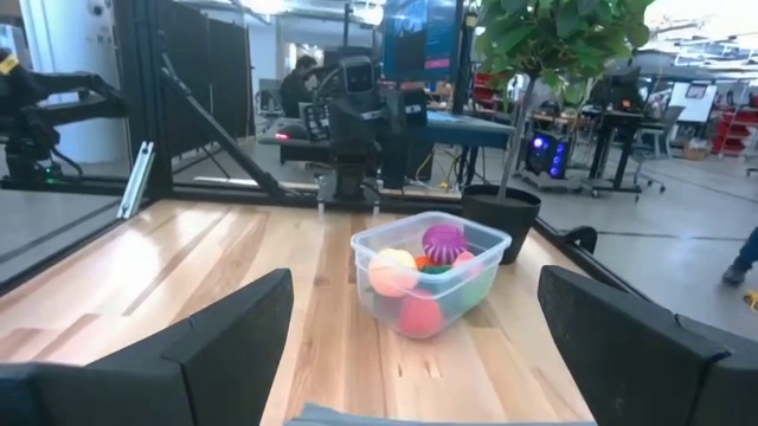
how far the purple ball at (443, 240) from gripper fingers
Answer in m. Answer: 0.365
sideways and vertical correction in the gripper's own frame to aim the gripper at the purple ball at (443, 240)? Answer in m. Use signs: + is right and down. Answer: [0.066, 0.138]
